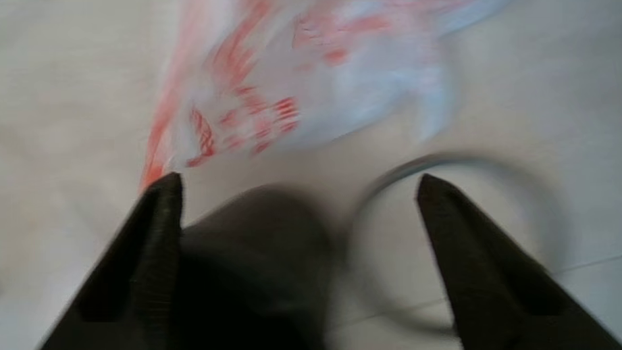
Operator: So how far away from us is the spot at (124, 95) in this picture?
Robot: 65.5 cm.
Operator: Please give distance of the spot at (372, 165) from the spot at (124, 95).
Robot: 39.4 cm.
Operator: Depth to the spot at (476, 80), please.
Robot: 52.8 cm.
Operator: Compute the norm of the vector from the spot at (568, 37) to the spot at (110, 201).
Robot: 66.4 cm.
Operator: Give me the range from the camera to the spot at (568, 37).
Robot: 50.2 cm.
